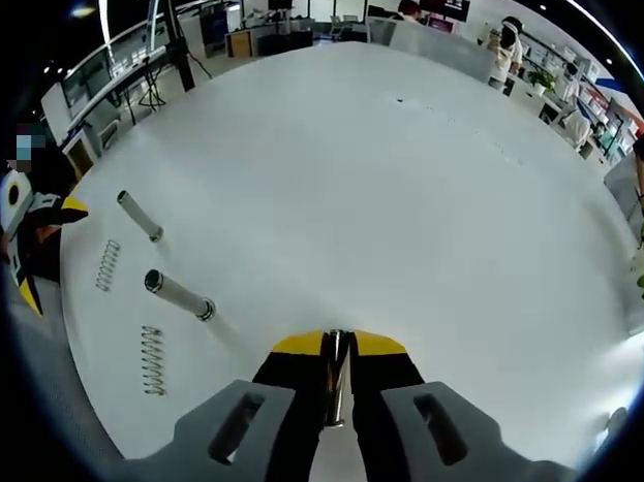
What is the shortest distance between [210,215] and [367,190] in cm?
13.8

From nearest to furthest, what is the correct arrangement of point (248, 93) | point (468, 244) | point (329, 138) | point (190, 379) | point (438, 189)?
1. point (190, 379)
2. point (468, 244)
3. point (438, 189)
4. point (329, 138)
5. point (248, 93)

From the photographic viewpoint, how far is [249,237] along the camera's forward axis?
159 millimetres

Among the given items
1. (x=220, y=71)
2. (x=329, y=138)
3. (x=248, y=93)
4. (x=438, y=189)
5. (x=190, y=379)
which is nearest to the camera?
(x=190, y=379)

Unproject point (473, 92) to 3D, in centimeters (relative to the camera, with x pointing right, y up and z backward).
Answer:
(40.7, 40.3, -38.1)

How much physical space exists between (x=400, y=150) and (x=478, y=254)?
135 mm

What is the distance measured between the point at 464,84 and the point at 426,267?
64.8 centimetres

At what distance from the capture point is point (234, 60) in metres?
3.33

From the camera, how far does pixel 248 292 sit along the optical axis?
13.8 cm

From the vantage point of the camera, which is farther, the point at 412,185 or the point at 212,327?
the point at 412,185

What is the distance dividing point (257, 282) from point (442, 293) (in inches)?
5.00

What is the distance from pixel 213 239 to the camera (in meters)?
0.16

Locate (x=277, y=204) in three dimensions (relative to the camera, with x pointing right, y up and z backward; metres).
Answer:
(-0.036, 0.029, -0.175)

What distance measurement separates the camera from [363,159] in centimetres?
20.3

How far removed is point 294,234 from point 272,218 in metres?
0.02

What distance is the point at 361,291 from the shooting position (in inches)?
5.38

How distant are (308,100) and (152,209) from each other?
0.847ft

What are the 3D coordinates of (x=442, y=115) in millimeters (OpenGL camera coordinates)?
(192, 202, -269)

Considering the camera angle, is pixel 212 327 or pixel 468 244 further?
pixel 468 244

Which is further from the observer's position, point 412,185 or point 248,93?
point 248,93

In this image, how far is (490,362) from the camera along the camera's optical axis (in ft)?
0.33

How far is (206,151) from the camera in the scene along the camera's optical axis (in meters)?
0.22

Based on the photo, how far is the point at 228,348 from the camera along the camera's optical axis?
0.389 ft
